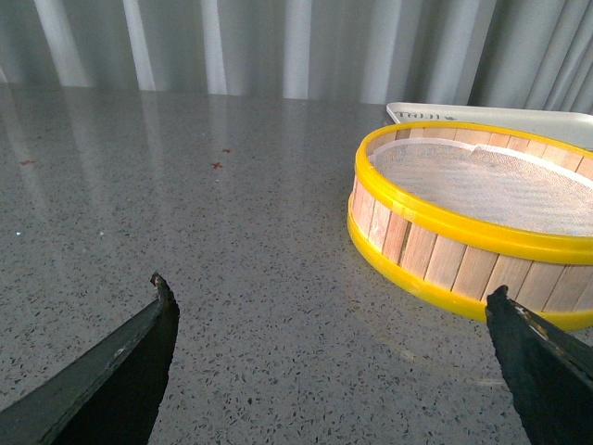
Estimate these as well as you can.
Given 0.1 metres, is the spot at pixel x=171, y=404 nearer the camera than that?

no

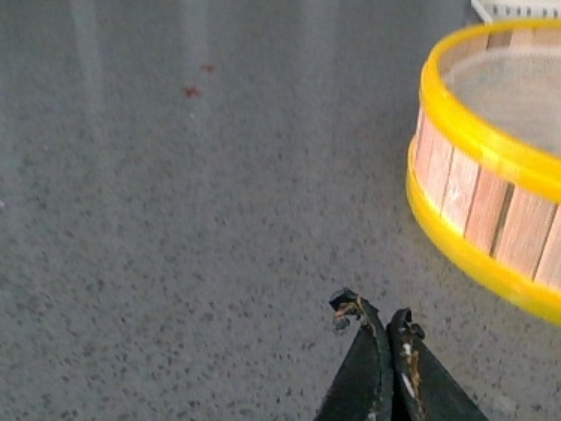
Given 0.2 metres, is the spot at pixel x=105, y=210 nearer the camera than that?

no

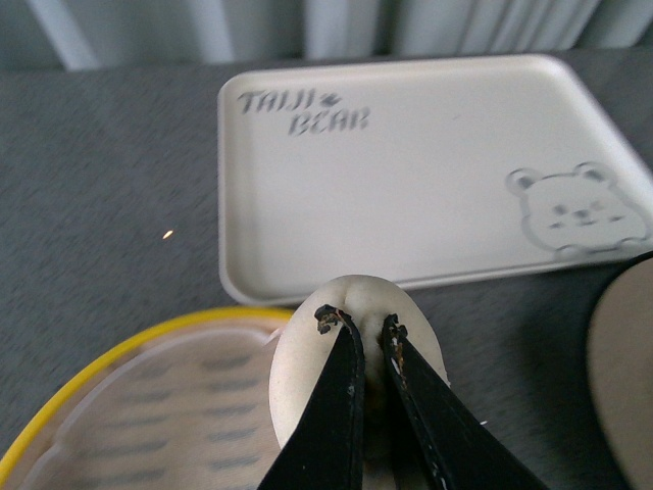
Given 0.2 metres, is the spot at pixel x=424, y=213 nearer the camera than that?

no

